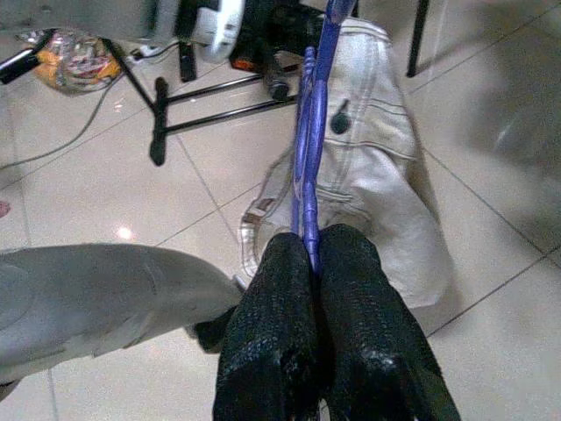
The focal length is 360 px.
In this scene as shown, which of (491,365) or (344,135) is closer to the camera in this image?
(344,135)

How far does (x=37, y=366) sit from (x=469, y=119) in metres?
1.079

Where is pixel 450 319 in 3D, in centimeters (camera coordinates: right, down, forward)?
(37.2, 24.2, 76.1)

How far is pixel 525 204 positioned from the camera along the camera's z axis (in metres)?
0.858

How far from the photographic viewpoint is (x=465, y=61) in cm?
107.7

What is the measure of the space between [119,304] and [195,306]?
0.395 ft

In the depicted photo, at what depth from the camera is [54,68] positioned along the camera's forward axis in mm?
1376

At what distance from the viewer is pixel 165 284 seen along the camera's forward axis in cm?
34.7

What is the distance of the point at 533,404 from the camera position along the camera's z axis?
0.667 meters

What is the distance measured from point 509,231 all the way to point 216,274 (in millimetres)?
732

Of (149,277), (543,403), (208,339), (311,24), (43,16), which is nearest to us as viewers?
(43,16)

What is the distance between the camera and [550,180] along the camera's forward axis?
87.5 centimetres

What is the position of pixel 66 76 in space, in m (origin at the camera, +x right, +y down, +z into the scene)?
(-0.837, -0.519, 1.374)

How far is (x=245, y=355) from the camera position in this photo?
0.058 meters

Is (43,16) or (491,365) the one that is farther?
(491,365)

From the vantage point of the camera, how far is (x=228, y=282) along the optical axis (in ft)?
1.603

